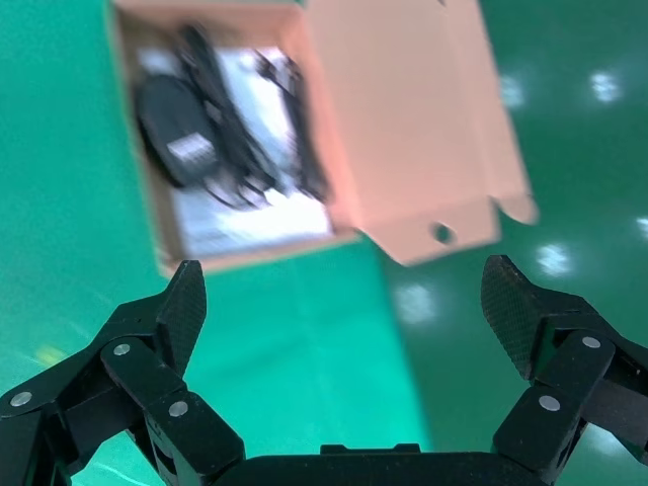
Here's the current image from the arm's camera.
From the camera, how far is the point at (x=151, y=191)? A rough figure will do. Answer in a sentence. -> In camera coordinates, the point at (x=151, y=191) has a depth of 391mm.
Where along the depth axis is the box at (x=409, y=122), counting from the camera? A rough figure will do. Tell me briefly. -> The camera is separated from the box at (x=409, y=122) by 457mm.
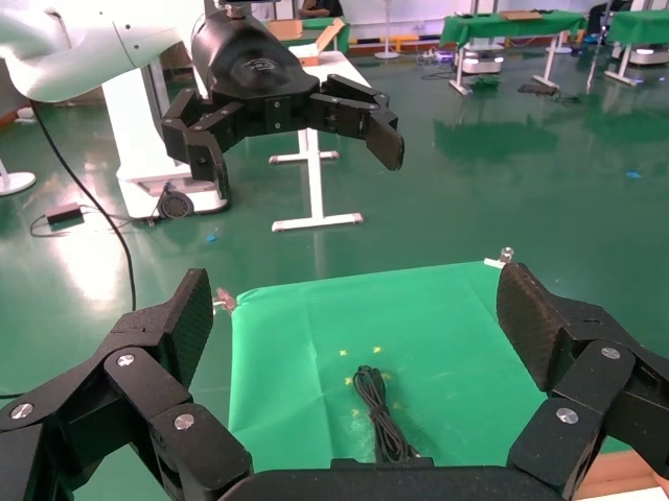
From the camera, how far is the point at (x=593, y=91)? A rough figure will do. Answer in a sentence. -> In camera coordinates, the point at (x=593, y=91) has a depth of 4153mm.
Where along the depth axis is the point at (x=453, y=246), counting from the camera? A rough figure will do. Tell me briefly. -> The camera is separated from the point at (x=453, y=246) by 2164mm.
